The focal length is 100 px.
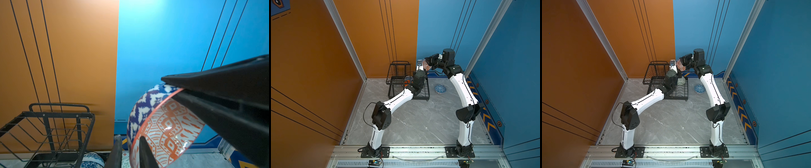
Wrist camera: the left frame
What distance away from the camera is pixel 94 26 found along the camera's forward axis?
0.980 feet

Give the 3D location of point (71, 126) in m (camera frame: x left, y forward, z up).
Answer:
(0.262, 0.421, -0.165)

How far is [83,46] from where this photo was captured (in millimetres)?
315

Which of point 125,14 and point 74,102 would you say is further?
point 74,102

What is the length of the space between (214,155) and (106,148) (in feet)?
1.758

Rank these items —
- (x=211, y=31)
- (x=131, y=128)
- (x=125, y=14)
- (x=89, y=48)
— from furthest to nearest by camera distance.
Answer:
(x=211, y=31), (x=89, y=48), (x=125, y=14), (x=131, y=128)

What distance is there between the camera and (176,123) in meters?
0.156

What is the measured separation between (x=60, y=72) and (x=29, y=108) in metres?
0.126

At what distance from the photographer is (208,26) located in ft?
1.123

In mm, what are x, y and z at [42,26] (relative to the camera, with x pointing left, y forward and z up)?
(261, 281, 152)

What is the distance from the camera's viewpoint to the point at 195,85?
0.074 m

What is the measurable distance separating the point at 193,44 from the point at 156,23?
0.487 feet

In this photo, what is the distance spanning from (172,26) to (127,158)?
1.620 feet

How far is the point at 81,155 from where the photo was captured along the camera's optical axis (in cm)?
20.7

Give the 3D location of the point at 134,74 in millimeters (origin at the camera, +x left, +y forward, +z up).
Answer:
(0, 371, 34)

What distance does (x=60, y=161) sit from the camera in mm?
392

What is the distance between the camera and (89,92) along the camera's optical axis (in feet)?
1.228

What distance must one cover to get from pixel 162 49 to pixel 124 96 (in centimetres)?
21.2

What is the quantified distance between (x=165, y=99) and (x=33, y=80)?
44.1 centimetres

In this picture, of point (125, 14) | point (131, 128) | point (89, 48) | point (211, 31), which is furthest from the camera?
point (211, 31)

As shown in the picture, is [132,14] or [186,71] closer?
[132,14]

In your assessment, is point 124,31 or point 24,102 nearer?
point 124,31

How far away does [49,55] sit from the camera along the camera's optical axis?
0.311 m
